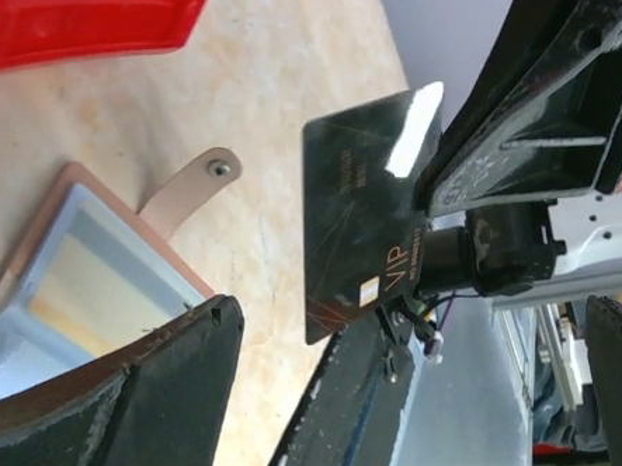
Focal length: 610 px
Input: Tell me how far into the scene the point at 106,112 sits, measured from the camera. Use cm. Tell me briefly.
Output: The range from the camera to the point at 106,112 is 29.2 centimeters.
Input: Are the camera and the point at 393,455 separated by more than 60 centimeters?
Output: No.
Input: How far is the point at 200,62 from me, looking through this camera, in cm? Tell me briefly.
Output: Seen from the camera, the point at 200,62 lies at a depth of 36.6 centimeters.
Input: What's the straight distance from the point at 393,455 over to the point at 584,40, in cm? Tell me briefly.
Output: The 3D distance between the point at 393,455 and the point at 584,40 comes to 38.3 centimeters.
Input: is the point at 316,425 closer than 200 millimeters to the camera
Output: No.
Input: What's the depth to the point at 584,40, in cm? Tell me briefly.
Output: From the lens, the point at 584,40 is about 19.7 centimeters away.
